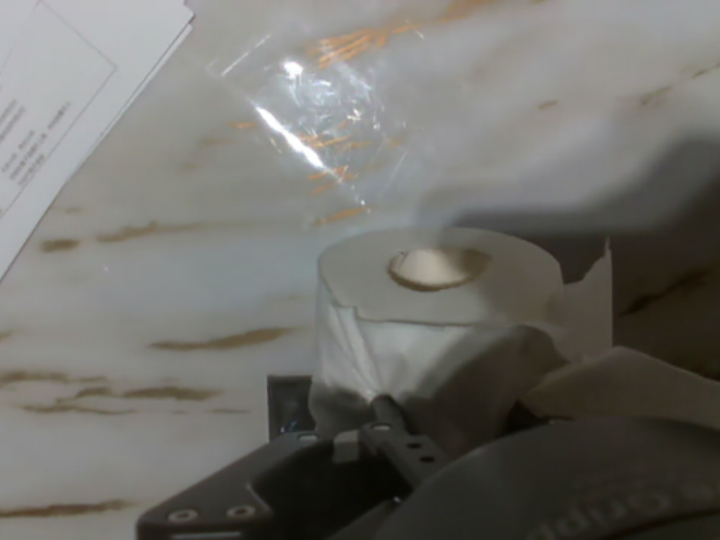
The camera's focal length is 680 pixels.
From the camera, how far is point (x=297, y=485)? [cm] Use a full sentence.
The camera is separated from point (x=297, y=485) by 12.4 centimeters.

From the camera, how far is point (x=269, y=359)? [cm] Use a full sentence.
The camera is separated from point (x=269, y=359) by 33.4 centimeters.

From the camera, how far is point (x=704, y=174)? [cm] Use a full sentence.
The camera is separated from point (x=704, y=174) by 31.4 centimeters.

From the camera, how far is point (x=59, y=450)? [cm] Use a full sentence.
The camera is separated from point (x=59, y=450) by 34.5 centimeters.

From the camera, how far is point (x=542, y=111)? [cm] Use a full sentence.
The camera is separated from point (x=542, y=111) by 31.2 centimeters.

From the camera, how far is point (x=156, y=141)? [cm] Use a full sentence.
The camera is separated from point (x=156, y=141) by 32.0 centimeters.

